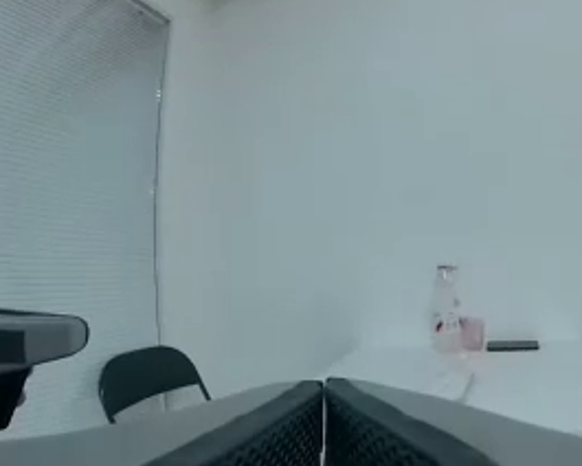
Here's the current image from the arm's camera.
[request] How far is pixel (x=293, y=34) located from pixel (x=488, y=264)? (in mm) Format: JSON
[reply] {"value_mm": 1382}
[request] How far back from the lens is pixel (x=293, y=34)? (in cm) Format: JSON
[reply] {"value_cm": 149.5}
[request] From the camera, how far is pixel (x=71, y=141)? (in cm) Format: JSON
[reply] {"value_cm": 115.0}
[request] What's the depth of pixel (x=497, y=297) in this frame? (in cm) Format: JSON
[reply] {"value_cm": 99.4}
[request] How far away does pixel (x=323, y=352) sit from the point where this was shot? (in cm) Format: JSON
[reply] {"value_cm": 129.8}
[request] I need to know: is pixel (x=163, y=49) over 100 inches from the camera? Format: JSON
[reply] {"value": false}
